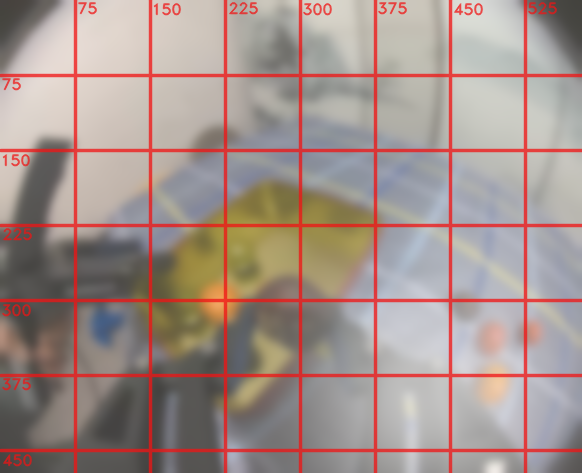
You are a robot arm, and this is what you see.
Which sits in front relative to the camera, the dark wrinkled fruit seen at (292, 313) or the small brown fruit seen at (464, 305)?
the dark wrinkled fruit
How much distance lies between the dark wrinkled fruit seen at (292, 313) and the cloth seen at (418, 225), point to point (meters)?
0.267 m
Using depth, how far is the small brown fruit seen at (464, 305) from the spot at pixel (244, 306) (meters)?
0.208 m
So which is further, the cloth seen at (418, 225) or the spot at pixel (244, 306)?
the cloth seen at (418, 225)
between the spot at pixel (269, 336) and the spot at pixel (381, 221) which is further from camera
the spot at pixel (381, 221)
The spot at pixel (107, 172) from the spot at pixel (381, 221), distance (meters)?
1.710 m
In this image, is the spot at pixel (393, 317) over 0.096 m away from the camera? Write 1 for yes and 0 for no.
1
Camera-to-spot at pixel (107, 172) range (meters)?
1.121 m
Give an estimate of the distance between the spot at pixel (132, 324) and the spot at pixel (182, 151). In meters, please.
1.596 m
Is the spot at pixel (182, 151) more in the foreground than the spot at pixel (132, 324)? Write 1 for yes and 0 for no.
0
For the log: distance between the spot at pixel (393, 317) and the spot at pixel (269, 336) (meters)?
0.150 m
